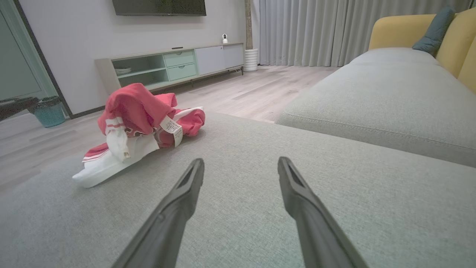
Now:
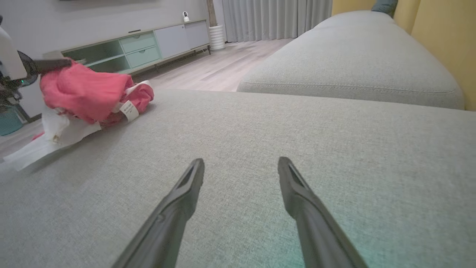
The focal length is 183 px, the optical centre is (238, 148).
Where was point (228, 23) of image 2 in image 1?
[263, 47]
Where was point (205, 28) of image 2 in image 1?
[241, 51]
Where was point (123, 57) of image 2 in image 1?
[164, 70]
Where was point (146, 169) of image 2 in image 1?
[208, 208]
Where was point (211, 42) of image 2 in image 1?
[245, 63]
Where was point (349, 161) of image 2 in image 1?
[433, 240]
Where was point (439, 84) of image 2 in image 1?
out of view
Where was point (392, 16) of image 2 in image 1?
[434, 56]
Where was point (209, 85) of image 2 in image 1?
[240, 104]
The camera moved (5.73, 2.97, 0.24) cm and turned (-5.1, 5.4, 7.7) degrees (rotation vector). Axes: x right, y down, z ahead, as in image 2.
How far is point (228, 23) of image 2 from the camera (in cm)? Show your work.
Same point in image 1: (263, 47)
Lens distortion: small
With the camera's turn undone = (263, 47) rotated by (5.1, -5.4, -7.7) degrees = (231, 24)
Disparity in x = 231 - 228 = 3 px, too small to triangulate
Depth ≈ 359.3 cm
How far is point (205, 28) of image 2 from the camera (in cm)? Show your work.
Same point in image 1: (241, 51)
Lens distortion: small
With the camera's turn undone = (241, 51) rotated by (5.1, -5.4, -7.7) degrees = (208, 30)
Disparity in x = 208 - 205 = 3 px, too small to triangulate
Depth ≈ 275.6 cm
